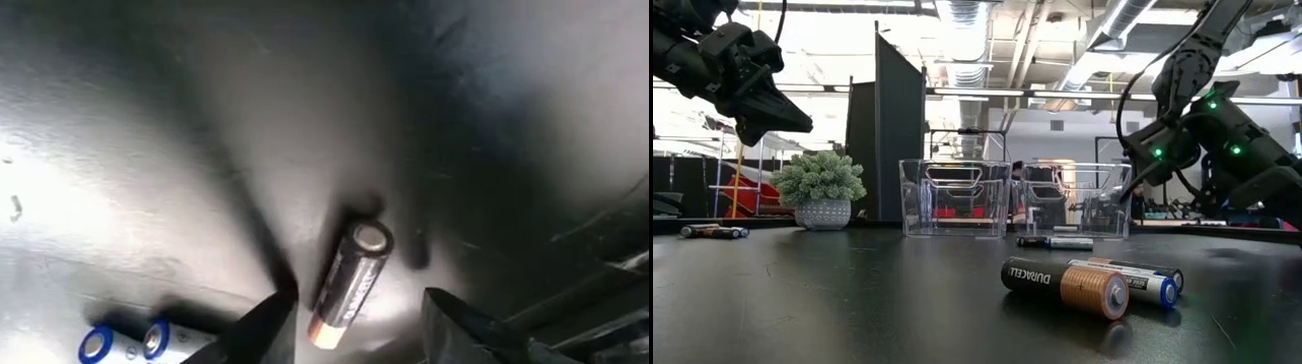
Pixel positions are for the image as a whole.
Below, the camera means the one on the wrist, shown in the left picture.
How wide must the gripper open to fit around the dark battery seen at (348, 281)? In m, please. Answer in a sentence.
Side to side, the width of the dark battery seen at (348, 281) is about 0.011 m.

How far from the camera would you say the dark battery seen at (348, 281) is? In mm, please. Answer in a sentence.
Measured from the camera, the dark battery seen at (348, 281) is 91 mm away.

